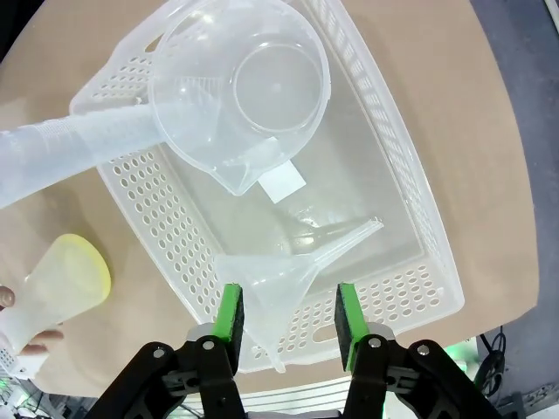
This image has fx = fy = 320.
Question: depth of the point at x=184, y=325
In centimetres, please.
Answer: Roughly 37.5 cm from the viewpoint.

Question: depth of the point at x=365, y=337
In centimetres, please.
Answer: Roughly 10.2 cm from the viewpoint.

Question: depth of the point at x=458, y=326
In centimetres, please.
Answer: Roughly 30.7 cm from the viewpoint.

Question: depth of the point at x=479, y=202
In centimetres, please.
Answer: Roughly 25.5 cm from the viewpoint.

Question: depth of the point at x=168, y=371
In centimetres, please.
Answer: Roughly 8.9 cm from the viewpoint.

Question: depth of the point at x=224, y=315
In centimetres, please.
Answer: Roughly 12.0 cm from the viewpoint.

